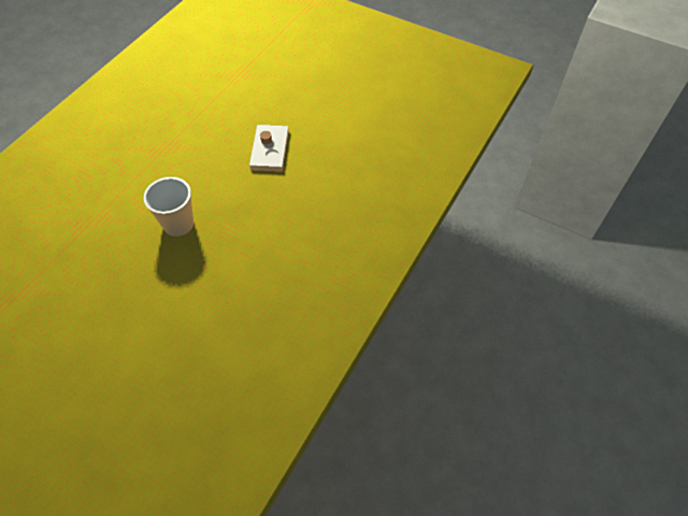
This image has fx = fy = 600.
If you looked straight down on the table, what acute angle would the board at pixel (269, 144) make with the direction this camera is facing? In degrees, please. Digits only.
3
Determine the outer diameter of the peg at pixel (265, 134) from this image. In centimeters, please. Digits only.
2
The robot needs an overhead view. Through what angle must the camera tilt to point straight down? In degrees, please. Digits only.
33
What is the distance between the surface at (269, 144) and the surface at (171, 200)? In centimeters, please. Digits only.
21
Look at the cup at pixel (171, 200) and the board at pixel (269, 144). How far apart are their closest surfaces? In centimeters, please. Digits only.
14
